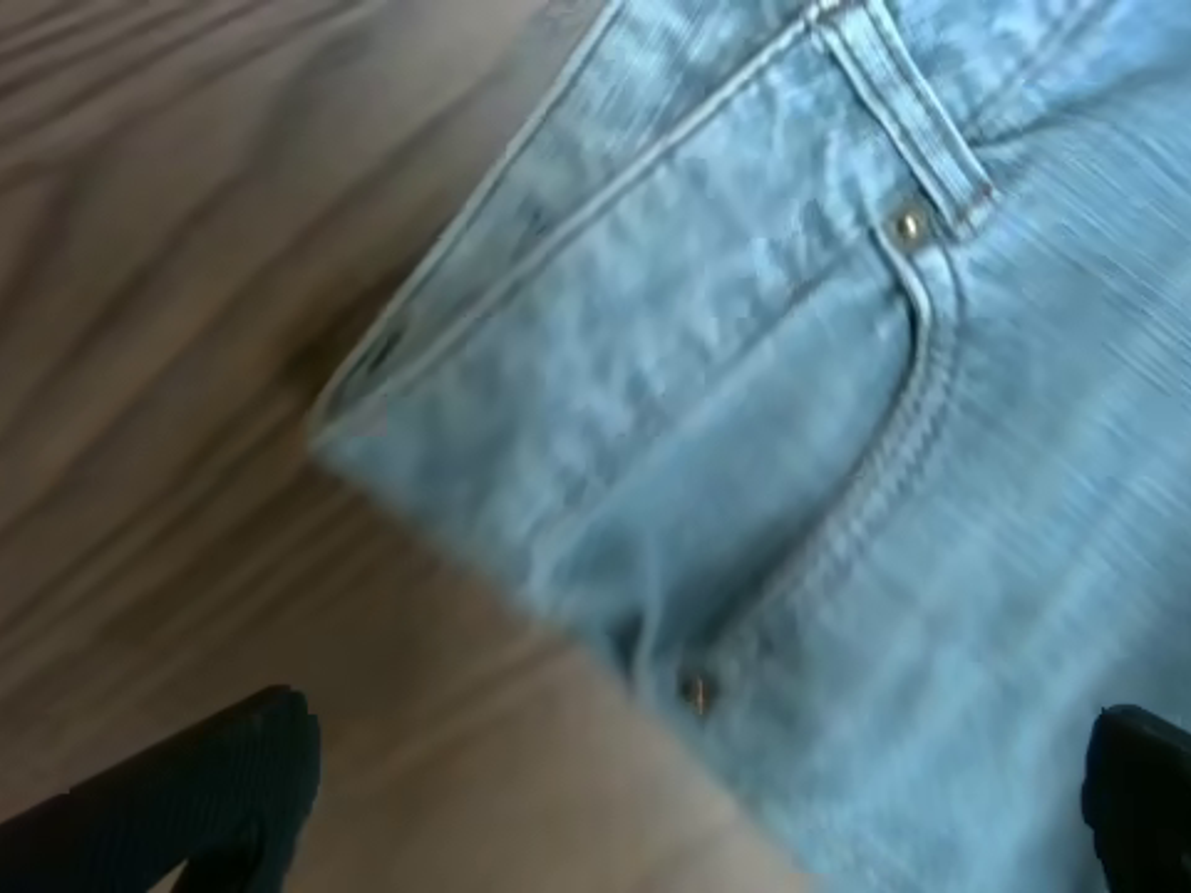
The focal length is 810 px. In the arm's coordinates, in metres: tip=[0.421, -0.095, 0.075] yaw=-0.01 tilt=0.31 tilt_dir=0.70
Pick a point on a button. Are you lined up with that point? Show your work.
Button: at (695, 690)
Going straight down, the gripper lands at: (612, 513)
Offset right in the picture ≈ 0.018 m
Offset up in the picture ≈ -0.045 m
Picture right, in the arm's axes = (cos(yaw), sin(yaw)) = (cos(-0.01), sin(-0.01)) = (1.000, -0.010)
Picture up, in the arm's axes = (-sin(yaw), cos(yaw)) = (0.010, 1.000)
Move = offset right × picture right + offset up × picture up = 0.018 × (1.000, -0.010) + (-0.045) × (0.010, 1.000) = (0.018, -0.045) m
Target = tip + move = (0.421, -0.095) + (0.018, -0.045) = (0.439, -0.140) m
Distance to move = √(0.018² + (-0.045)²) = 0.048 m
Lined up (within 0.02 m)? 0.048 ≥ 0.02, so no
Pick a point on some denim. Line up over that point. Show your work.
Denim: at (921, 370)
Going straight down, the gripper lands at: (612, 513)
Offset right in the picture ≈ 0.070 m
Offset up in the picture ≈ 0.029 m
Picture right, in the arm's axes = (cos(yaw), sin(yaw)) = (cos(-0.01), sin(-0.01)) = (1.000, -0.010)
Picture up, in the arm's axes = (-sin(yaw), cos(yaw)) = (0.010, 1.000)
Move = offset right × picture right + offset up × picture up = 0.070 × (1.000, -0.010) + 0.029 × (0.010, 1.000) = (0.070, 0.028) m
Target = tip + move = (0.421, -0.095) + (0.070, 0.028) = (0.491, -0.067) m
Distance to move = √(0.070² + 0.028²) = 0.075 m
Lined up already (within 0.02 m)? 0.075 ≥ 0.02, so no
